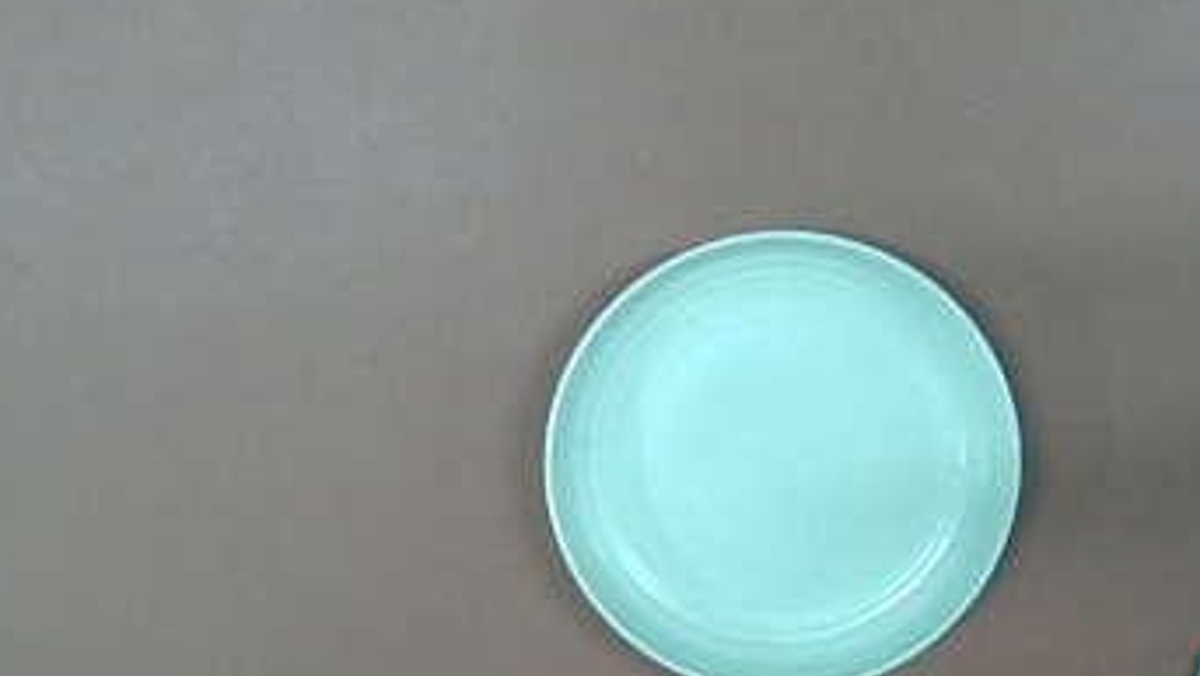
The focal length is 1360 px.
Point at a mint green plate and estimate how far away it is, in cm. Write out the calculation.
Location: (781, 460)
Endpoints: (544, 464), (1019, 464)
Apparent span = 1019 - 544 = 475 px
Real span ≈ 19.9 cm
Depth = focal length × real span / apparent span = 1360 × 19.9 / 475 = 57.0 cm
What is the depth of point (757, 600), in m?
0.600
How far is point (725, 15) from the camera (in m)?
0.554
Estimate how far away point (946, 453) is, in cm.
58.4
